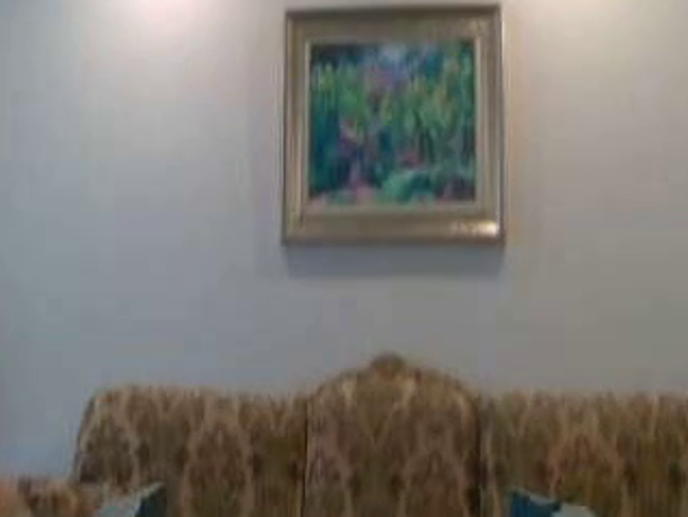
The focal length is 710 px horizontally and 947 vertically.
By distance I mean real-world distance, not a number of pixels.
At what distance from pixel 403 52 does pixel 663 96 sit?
0.895 meters

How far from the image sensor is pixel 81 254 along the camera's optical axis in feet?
8.311

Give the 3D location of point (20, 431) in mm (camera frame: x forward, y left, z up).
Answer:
(2458, 1182, -471)

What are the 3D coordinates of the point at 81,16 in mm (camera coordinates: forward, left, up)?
(2650, 1023, 705)

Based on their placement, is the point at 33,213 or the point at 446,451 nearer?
the point at 446,451

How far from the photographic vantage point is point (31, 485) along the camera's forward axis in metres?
1.706

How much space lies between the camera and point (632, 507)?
200.9 centimetres

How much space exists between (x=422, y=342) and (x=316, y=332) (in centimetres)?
36.8

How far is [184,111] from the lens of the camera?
2580 mm

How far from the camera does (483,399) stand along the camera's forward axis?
2.203 m

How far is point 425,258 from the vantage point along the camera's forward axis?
248.4 centimetres

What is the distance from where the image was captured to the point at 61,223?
255.2 centimetres

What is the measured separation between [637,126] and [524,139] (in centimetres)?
37.8

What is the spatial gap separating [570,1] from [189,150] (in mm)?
1424

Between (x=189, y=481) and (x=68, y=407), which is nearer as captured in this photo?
(x=189, y=481)

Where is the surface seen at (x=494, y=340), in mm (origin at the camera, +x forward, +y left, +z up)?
(2432, -505, -209)

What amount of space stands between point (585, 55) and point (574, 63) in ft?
0.145

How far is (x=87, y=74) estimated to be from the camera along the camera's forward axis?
2620 millimetres

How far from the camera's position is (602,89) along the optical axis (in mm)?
2508

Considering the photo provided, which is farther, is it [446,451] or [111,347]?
[111,347]

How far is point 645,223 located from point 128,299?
1.814 metres
